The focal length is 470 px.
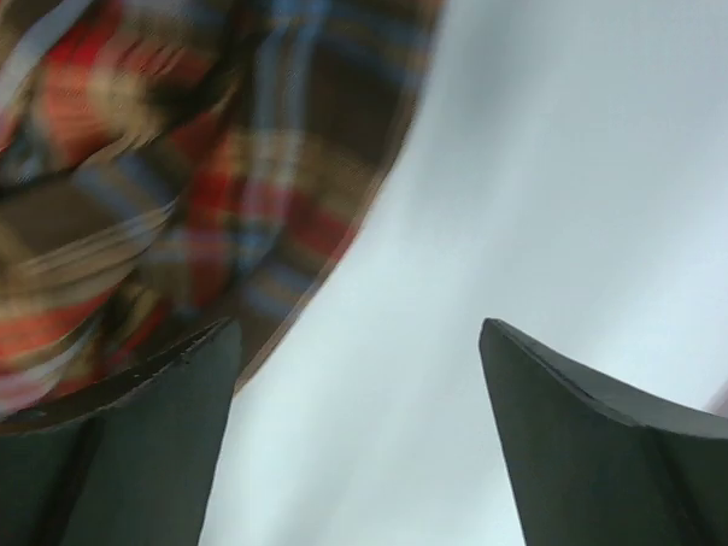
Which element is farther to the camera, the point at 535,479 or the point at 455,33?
the point at 455,33

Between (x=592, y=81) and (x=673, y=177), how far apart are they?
0.066 meters

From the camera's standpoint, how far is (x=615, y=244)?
251 millimetres

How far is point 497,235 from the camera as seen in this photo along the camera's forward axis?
25.0 cm

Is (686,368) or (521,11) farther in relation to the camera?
(686,368)

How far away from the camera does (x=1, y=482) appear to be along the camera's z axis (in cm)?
5.5

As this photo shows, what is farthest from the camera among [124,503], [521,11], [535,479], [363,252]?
[363,252]

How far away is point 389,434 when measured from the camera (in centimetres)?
31.5

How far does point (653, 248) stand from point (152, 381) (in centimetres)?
25.5

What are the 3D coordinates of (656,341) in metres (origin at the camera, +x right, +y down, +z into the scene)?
(0.172, 0.040, 0.278)

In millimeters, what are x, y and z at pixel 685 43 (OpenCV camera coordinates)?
(142, -102, 208)

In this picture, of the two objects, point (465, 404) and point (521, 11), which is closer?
point (521, 11)

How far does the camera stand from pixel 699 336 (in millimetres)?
277

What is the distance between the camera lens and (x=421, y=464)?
32.7 centimetres

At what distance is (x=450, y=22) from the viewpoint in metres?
0.206

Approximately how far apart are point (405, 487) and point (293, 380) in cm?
12.0

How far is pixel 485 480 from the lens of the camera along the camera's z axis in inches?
13.08

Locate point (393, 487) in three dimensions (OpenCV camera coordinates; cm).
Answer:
(2.1, 15.2, 33.7)

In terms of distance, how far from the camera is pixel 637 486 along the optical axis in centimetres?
6.6

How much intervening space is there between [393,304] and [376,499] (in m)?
0.163

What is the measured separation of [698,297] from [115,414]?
29.6 centimetres

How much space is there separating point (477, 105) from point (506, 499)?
275 millimetres

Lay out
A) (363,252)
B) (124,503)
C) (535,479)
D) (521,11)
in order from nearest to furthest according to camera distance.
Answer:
1. (124,503)
2. (535,479)
3. (521,11)
4. (363,252)
